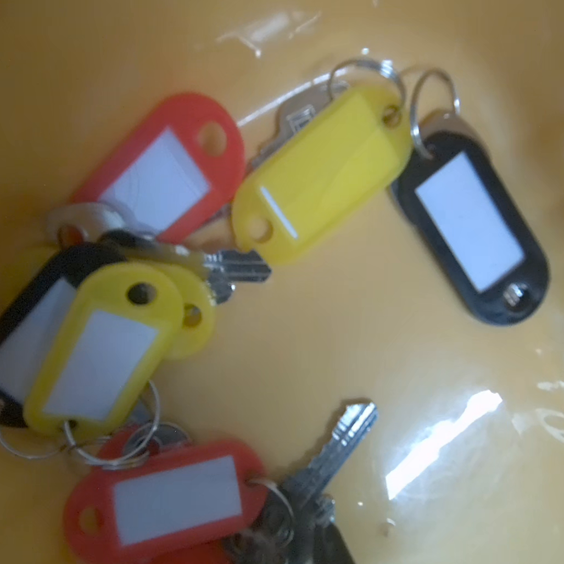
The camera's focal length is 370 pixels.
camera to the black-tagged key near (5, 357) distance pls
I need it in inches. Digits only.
3.3
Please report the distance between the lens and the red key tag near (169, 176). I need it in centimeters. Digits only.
8.0
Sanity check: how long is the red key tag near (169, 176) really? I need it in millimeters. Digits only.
32
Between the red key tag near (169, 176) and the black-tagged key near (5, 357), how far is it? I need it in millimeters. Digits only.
53
